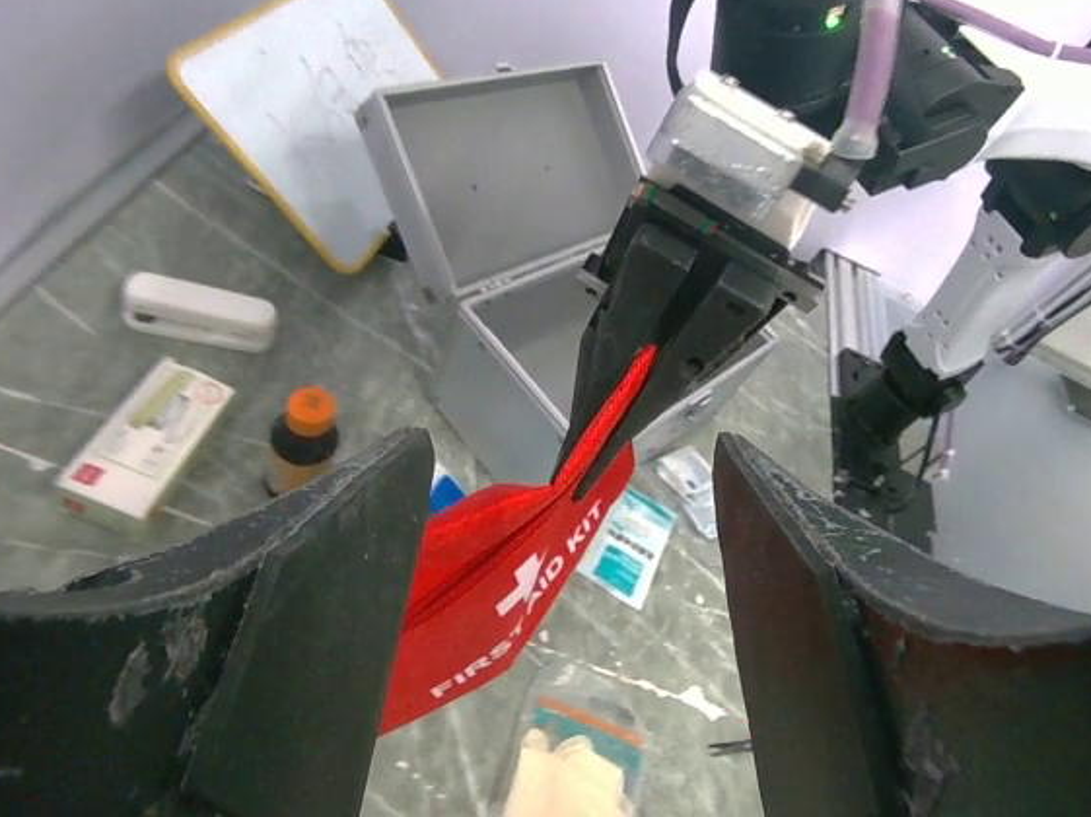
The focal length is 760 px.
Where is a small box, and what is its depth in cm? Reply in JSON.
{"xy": [115, 485], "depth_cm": 46.9}
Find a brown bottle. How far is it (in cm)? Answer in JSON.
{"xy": [304, 438], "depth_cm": 48.9}
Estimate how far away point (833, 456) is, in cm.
80.0
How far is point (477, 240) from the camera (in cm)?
62.4
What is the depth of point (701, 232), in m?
0.269
